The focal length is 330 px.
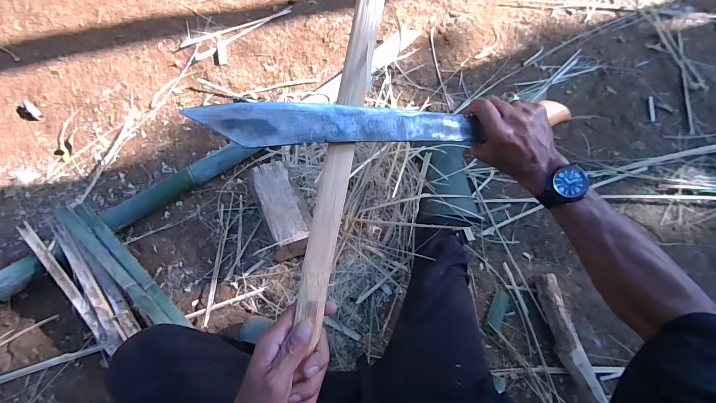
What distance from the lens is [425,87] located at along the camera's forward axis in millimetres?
1256

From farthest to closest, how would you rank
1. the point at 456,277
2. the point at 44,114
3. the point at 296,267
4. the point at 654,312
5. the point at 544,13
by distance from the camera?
the point at 544,13 > the point at 44,114 > the point at 296,267 > the point at 456,277 > the point at 654,312

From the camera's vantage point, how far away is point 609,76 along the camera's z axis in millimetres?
1238

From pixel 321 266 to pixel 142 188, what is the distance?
105.3 cm

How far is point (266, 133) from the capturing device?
300mm

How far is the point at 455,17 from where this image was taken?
145.2 cm

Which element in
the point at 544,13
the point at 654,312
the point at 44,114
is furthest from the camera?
the point at 544,13

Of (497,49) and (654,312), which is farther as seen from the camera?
(497,49)

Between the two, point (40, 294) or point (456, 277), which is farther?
point (40, 294)

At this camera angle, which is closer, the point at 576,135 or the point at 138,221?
the point at 138,221

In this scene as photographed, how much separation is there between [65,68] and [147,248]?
1.000 m

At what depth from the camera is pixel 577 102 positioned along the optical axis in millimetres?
1190

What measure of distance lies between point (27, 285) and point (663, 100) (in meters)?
2.146

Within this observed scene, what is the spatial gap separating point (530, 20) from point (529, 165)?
1.394 metres

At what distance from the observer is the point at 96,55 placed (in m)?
1.419

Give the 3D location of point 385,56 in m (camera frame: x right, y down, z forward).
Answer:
(0.110, -0.580, 1.314)

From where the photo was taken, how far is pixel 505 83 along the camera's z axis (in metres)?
1.243

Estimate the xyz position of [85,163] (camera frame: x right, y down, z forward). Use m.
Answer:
(-0.998, -0.139, 1.200)

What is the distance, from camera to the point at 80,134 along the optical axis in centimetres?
125.5

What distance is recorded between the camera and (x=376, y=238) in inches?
35.97

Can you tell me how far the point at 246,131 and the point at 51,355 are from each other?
1.055m

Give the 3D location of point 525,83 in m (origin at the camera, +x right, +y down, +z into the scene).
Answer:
(0.635, -0.447, 1.244)

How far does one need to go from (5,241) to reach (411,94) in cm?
146.1
